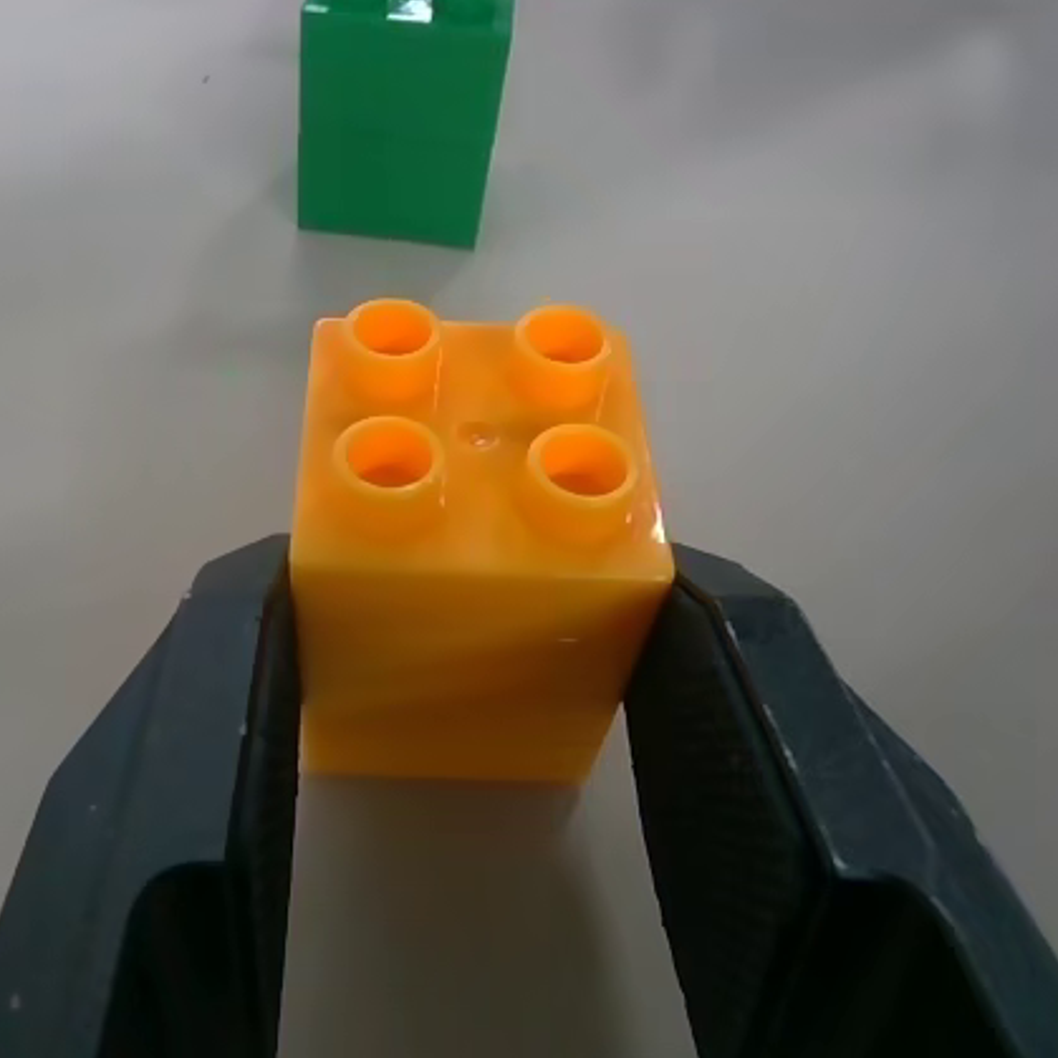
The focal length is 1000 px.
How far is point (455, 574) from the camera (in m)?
0.083
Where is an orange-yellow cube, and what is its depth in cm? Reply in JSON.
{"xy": [470, 541], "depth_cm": 8.5}
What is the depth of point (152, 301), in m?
0.160
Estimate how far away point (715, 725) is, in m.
0.072
